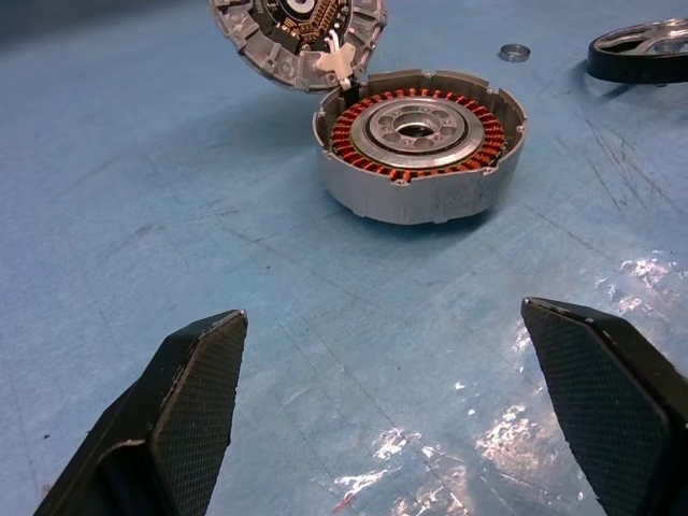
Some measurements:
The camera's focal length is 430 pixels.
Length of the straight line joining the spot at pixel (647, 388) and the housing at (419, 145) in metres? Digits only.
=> 0.138
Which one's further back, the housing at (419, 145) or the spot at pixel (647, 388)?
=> housing at (419, 145)
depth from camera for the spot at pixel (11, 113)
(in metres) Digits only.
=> 0.256
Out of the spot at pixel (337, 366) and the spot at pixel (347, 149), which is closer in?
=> spot at pixel (337, 366)
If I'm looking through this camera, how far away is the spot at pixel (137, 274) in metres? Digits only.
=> 0.177
